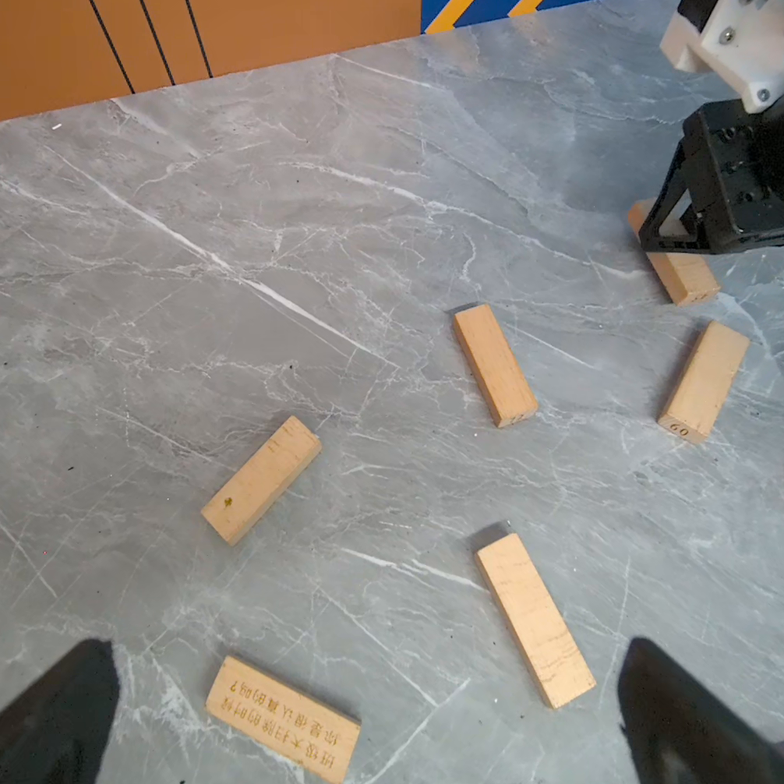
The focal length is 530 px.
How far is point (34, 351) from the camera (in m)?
0.372
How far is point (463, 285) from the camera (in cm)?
37.7
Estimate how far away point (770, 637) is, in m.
0.271
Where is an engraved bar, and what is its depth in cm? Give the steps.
Location: (282, 720)
Edge pixels: (214, 681), (352, 757)
Span in pixels = sqrt((352 - 214)^2 + (757 - 681)^2) = 158 px
Physical span: about 7.5 cm
Distance from the camera = focal length * physical span / span in pixels = 530 * 7.5 / 158 = 25.2 cm
